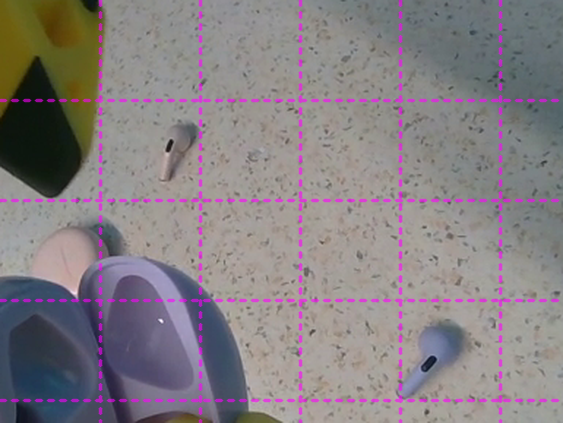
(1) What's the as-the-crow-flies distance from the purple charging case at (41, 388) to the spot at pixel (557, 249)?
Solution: 22.6 centimetres
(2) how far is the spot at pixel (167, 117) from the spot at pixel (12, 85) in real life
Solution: 24.0 centimetres
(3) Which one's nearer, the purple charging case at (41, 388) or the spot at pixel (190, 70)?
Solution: the purple charging case at (41, 388)
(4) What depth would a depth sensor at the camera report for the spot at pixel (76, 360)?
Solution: 8.2 centimetres
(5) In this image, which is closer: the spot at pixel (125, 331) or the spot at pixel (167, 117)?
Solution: the spot at pixel (125, 331)
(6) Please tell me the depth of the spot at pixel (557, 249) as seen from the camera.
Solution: 24.9 centimetres
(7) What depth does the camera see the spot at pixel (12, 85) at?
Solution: 10.6 centimetres
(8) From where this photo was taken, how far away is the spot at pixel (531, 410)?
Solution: 23.1 centimetres
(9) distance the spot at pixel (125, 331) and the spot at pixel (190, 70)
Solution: 28.5 centimetres
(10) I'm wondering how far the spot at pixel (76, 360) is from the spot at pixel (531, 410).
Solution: 20.3 centimetres
